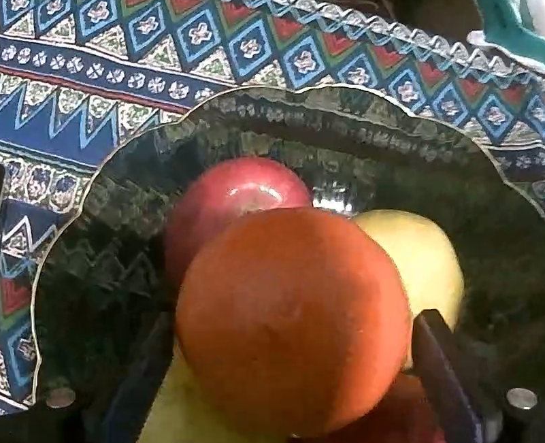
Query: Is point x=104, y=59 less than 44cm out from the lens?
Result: yes
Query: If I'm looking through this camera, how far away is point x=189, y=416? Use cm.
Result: It's 12.3cm away.
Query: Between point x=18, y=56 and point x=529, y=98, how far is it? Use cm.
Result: Straight line: 36.2cm.
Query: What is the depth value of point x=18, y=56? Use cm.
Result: About 22.2cm.
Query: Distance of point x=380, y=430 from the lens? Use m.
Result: Point x=380, y=430 sits about 0.124m away.
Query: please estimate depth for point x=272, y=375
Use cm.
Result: Close to 9.4cm.
